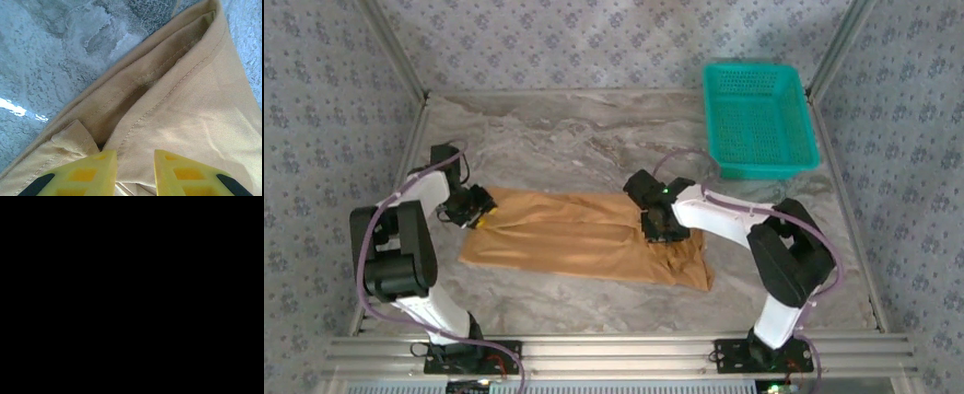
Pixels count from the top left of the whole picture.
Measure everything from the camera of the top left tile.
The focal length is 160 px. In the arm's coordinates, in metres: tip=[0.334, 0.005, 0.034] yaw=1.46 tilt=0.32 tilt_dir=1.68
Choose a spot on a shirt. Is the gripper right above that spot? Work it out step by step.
Shirt: pixel (184, 106)
Where the gripper would land: (129, 146)
Error right in the picture ≈ 0.034 m
Error up in the picture ≈ 0.026 m
Picture right, in the arm's axes = (cos(yaw), sin(yaw)) = (cos(1.46), sin(1.46)) = (0.111, 0.994)
Picture up, in the arm's axes = (-sin(yaw), cos(yaw)) = (-0.994, 0.111)
Move = error right · picture right + error up · picture up = 0.034 · (0.111, 0.994) + 0.026 · (-0.994, 0.111) = (-0.022, 0.037) m
Target = tip + move = (0.334, 0.005) + (-0.022, 0.037) = (0.312, 0.042) m
Distance to move = √((-0.022)² + 0.037²) = 0.043 m
Lined up (within 0.02 m)? 0.043 ≥ 0.02, so no
